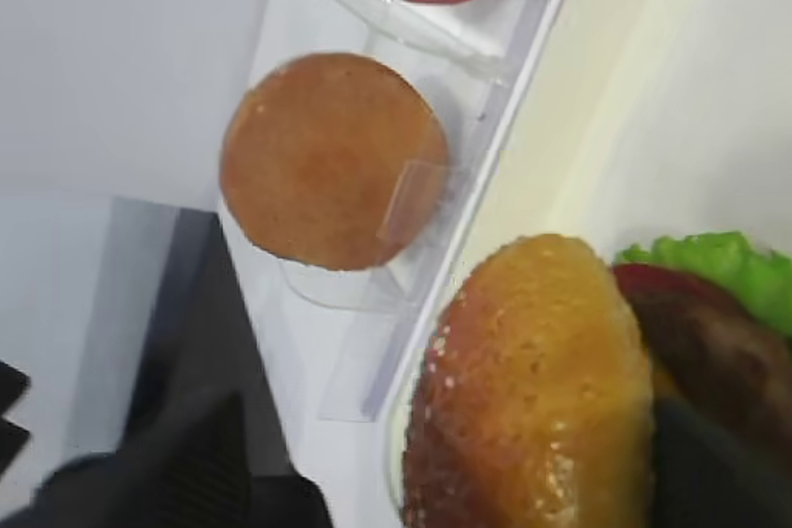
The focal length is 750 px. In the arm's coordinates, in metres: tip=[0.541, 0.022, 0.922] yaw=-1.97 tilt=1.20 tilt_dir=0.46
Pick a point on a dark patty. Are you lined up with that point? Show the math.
Dark patty: pixel (737, 377)
Where the gripper would land if it went straight down: (451, 430)
Gap right in the picture ≈ 0.004 m
Gap up in the picture ≈ 0.014 m
Picture right, in the arm's axes = (cos(yaw), sin(yaw)) = (cos(-1.97), sin(-1.97)) = (-0.389, -0.921)
Picture up, in the arm's axes = (-sin(yaw), cos(yaw)) = (0.921, -0.389)
Move = gap right · picture right + gap up · picture up = 0.004 · (-0.389, -0.921) + 0.014 · (0.921, -0.389) = (0.011, -0.009) m
Target = tip + move = (0.541, 0.022) + (0.011, -0.009) = (0.552, 0.013) m
Distance to move = √(0.011² + (-0.009)²) = 0.014 m
Lined up (within 0.02 m)? 0.014 < 0.02, so yes
